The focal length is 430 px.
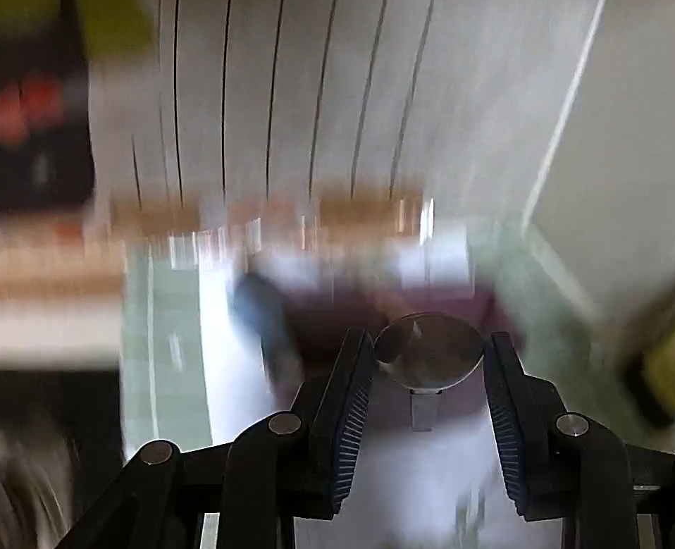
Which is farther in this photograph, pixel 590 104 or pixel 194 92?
pixel 590 104

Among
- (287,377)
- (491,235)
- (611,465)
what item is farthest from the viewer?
(491,235)

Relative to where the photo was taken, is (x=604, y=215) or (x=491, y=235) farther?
(x=491, y=235)

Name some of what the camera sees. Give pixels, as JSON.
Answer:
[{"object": "metal spoon", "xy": [428, 359]}]

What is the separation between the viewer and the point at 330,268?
0.425 metres

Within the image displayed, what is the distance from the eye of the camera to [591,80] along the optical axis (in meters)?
0.351

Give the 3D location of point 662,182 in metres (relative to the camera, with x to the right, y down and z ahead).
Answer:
(0.278, -0.075, 0.290)

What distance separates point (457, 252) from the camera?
47.0 cm

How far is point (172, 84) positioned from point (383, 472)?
1.138 feet

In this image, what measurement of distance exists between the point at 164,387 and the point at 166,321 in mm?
61

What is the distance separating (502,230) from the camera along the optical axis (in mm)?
483

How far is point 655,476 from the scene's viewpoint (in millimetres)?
56

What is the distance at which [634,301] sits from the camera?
340 millimetres

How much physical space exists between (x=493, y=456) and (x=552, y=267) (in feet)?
0.748

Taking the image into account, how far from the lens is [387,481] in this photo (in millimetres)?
318

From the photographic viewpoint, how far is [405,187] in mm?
422

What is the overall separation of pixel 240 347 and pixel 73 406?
174mm

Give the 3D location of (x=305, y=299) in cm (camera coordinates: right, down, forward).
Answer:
(-2.4, 1.8, 32.2)
